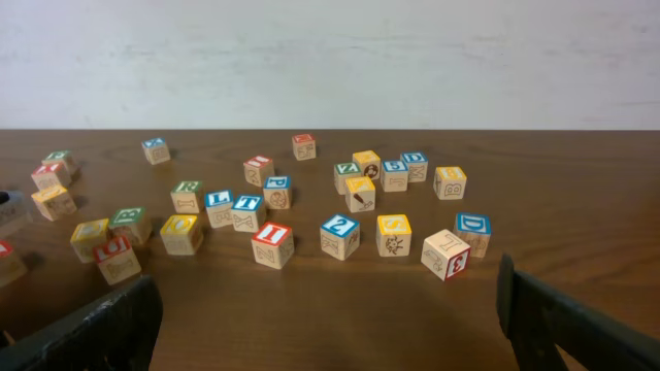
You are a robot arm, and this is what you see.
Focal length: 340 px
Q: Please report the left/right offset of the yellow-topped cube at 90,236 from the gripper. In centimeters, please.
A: left: 23.6
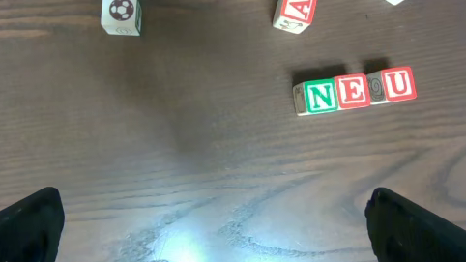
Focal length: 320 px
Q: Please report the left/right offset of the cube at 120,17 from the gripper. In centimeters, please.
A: left: 7.9
